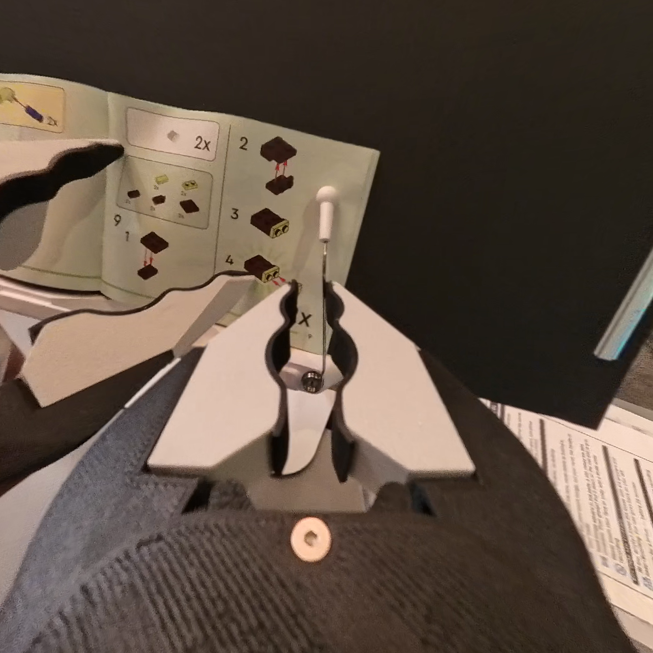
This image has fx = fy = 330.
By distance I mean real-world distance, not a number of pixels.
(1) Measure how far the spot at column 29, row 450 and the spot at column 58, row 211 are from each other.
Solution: That's roughly 140 mm.
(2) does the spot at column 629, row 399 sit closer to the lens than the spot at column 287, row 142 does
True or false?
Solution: false
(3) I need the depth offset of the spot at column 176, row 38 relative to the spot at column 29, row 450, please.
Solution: It's 49 mm farther away.
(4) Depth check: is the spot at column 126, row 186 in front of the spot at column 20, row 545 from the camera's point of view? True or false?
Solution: true
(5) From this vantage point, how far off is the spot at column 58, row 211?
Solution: Looks like 168 mm.
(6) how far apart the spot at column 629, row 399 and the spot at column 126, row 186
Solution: About 1744 mm.
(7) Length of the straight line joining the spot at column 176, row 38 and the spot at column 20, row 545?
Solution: 311 mm
